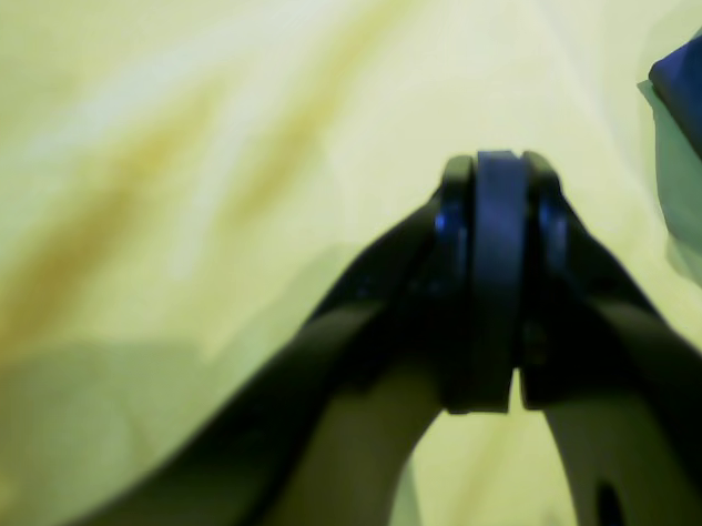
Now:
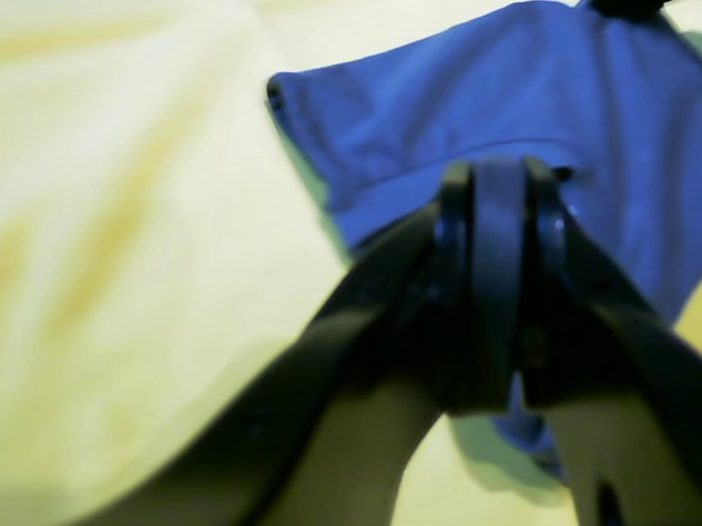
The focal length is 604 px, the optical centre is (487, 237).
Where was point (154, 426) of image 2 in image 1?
hidden
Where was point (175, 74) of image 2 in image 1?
out of view
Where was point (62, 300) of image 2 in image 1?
[249, 183]
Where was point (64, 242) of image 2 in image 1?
[259, 118]
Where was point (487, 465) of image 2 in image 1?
hidden
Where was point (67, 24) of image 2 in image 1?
out of view
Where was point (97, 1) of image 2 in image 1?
out of view
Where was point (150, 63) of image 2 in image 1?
out of view
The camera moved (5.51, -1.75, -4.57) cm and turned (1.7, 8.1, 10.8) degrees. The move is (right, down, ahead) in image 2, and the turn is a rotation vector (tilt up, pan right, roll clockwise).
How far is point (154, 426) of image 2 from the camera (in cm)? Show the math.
Match in image 1: hidden, so can't triangulate
Depth ~ 20.8 cm
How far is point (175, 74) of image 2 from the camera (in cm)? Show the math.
Match in image 1: out of view, so can't triangulate
Depth ~ 27.7 cm
